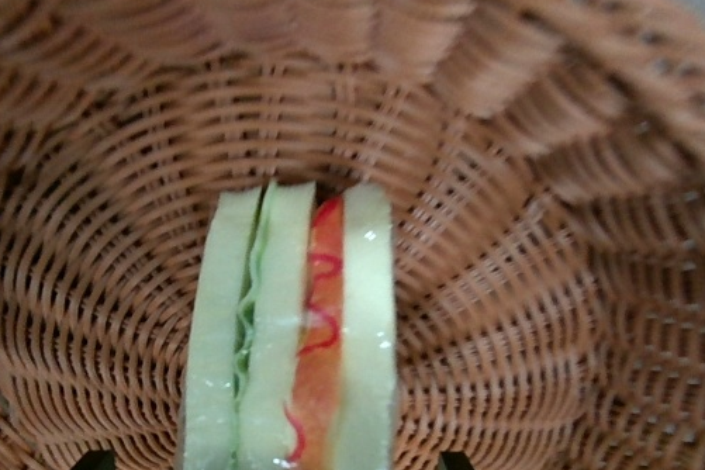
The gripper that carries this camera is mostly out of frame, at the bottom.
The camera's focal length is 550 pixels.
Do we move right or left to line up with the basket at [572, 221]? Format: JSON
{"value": "right"}

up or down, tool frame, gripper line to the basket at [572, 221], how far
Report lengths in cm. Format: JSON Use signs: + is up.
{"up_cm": 7}

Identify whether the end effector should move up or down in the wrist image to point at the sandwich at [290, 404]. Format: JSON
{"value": "up"}

